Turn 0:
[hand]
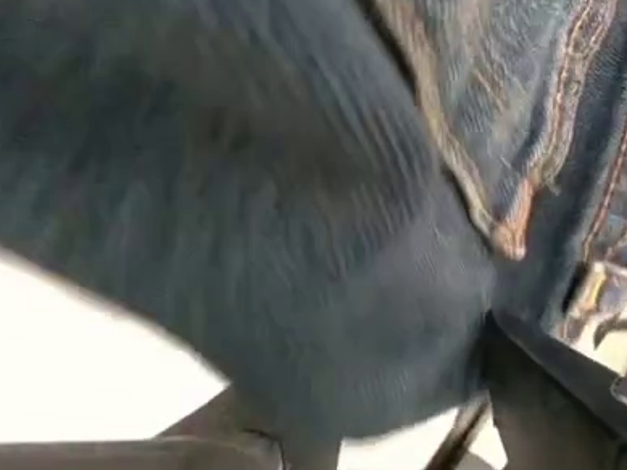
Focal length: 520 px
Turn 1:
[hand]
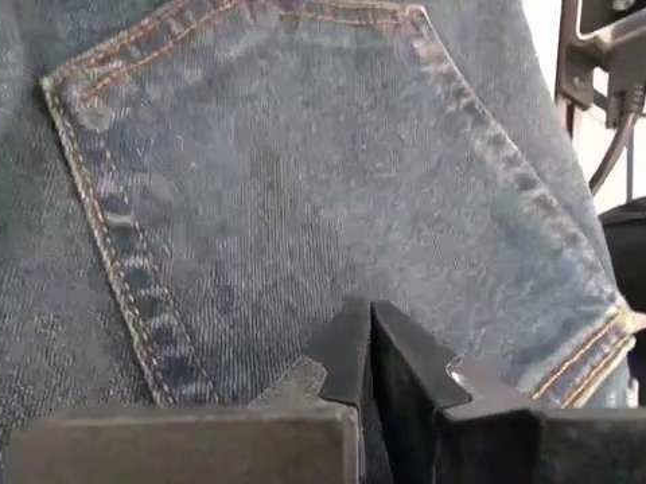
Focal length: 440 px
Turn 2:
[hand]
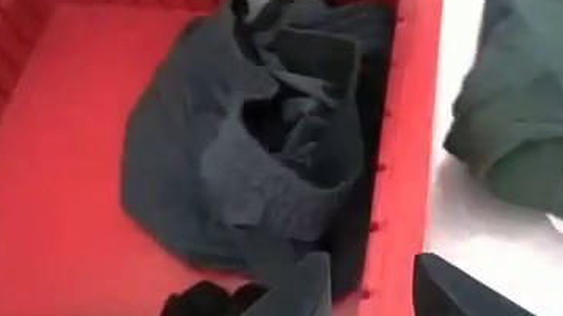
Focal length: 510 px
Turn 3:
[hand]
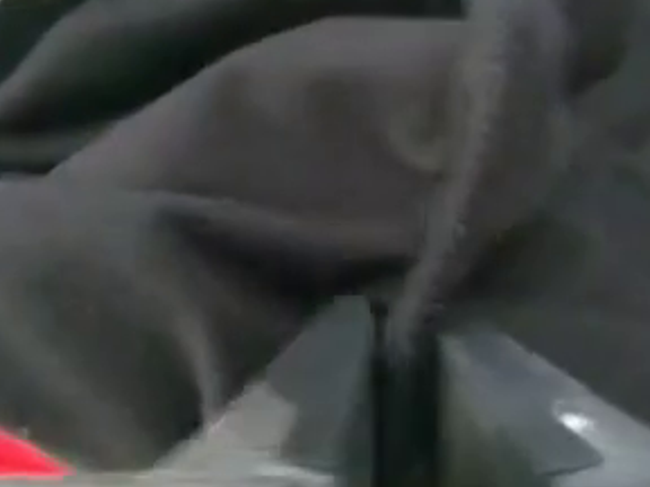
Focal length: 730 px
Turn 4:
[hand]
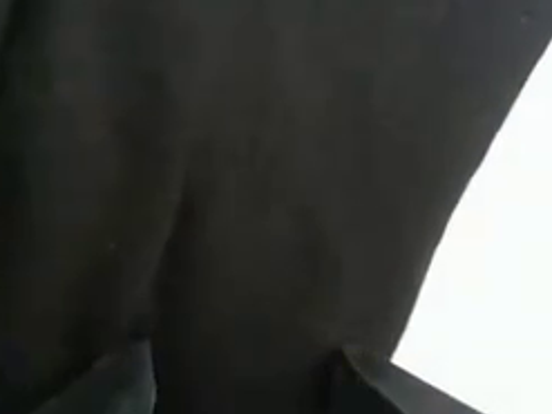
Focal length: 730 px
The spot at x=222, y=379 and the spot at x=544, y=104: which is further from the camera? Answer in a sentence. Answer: The spot at x=544, y=104 lies farther out.
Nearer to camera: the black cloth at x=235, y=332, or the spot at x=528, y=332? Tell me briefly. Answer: Closer: the black cloth at x=235, y=332
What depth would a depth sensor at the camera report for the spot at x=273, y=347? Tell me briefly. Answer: Estimated at 10.9 centimetres.
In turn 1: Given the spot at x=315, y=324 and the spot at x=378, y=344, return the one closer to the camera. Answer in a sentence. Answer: The spot at x=378, y=344 is closest.
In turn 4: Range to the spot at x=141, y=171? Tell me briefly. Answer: Estimated at 10.0 centimetres.
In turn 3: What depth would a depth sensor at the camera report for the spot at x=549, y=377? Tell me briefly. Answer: 7.7 centimetres, roughly.
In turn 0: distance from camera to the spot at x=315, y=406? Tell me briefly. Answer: Roughly 7.5 centimetres.
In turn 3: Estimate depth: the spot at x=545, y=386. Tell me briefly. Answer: Approximately 7.5 centimetres.
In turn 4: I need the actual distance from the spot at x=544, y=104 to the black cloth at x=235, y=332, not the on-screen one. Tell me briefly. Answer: About 6.5 centimetres apart.
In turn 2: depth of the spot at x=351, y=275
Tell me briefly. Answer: Looks like 38.5 centimetres.
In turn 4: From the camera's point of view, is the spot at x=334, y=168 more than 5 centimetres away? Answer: Yes
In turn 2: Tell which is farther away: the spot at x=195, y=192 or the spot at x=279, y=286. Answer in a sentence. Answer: The spot at x=195, y=192, it's more distant.
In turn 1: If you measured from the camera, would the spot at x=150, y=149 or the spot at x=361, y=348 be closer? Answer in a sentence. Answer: I'd say the spot at x=361, y=348.
